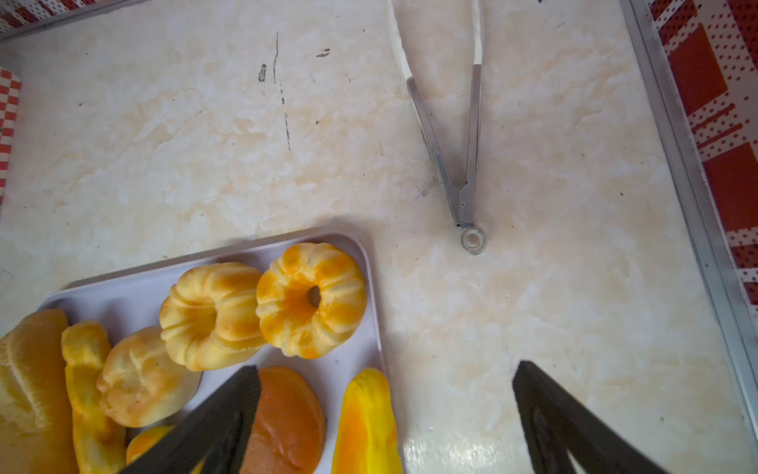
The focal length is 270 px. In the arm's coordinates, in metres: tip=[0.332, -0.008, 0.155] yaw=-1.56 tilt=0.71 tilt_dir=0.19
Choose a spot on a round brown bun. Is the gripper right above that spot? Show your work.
Round brown bun: pixel (285, 445)
Spot straight below the gripper: (406, 332)
Gap right in the image ≈ -0.087 m
Gap up in the image ≈ -0.069 m
Image right, in the arm's axes = (cos(yaw), sin(yaw)) = (cos(-1.56), sin(-1.56)) = (0.011, -1.000)
Image up, in the arm's axes = (-sin(yaw), cos(yaw)) = (1.000, 0.011)
Move = gap right × image right + gap up × image up = -0.087 × (0.011, -1.000) + (-0.069) × (1.000, 0.011) = (-0.070, 0.086) m
New position = tip + move = (0.332, -0.008) + (-0.070, 0.086) = (0.262, 0.078) m
Length of the move = √((-0.070)² + 0.086²) = 0.111 m
Lined up (within 0.02 m)? 0.111 ≥ 0.02, so no
